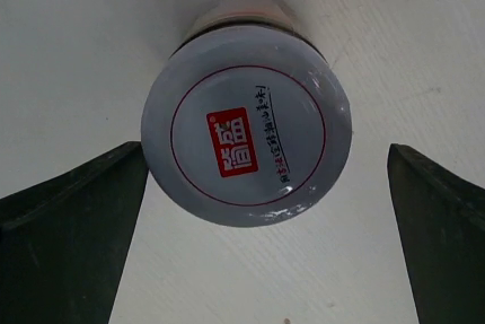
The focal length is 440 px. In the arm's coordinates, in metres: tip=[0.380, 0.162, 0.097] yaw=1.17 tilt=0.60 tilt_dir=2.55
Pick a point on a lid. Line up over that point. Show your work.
Lid: pixel (248, 132)
Where the gripper would land: (265, 153)
Offset right in the image ≈ -0.007 m
Offset up in the image ≈ 0.016 m
Image right, in the arm's axes = (cos(yaw), sin(yaw)) = (cos(1.17), sin(1.17)) = (0.390, 0.921)
Image up, in the arm's axes = (-sin(yaw), cos(yaw)) = (-0.921, 0.390)
Move = offset right · image right + offset up · image up = -0.007 · (0.390, 0.921) + 0.016 · (-0.921, 0.390) = (-0.017, 0.000) m
Target = tip + move = (0.380, 0.162) + (-0.017, 0.000) = (0.363, 0.162) m
Length of the move = √((-0.017)² + 0.000²) = 0.017 m
Already lined up (within 0.02 m)? 0.017 < 0.02, so yes
